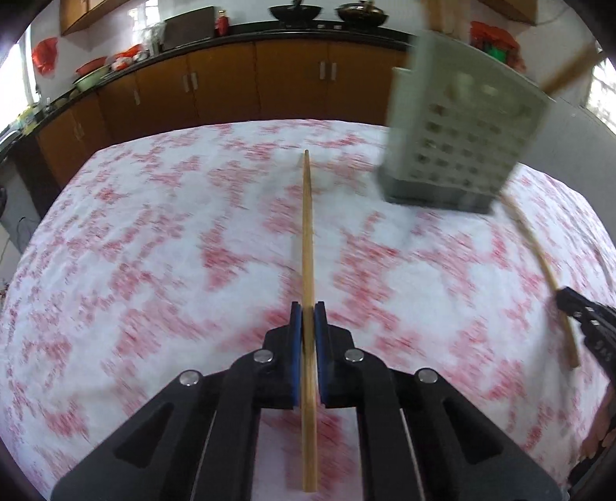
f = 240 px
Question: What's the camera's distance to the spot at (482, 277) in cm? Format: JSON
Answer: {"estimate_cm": 14.8}

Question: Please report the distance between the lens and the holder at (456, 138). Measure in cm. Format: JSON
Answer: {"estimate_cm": 13.8}

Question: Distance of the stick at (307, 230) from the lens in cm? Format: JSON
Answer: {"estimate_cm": 16.1}

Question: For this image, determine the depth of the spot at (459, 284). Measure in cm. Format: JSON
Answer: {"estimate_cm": 14.4}

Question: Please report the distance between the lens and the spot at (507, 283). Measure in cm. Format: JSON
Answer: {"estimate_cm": 14.4}

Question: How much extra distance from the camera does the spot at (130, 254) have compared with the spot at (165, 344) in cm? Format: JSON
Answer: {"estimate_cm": 3.6}

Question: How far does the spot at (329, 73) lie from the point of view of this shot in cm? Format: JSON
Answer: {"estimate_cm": 100.8}

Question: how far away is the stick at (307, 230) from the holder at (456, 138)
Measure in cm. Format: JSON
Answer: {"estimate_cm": 13.4}

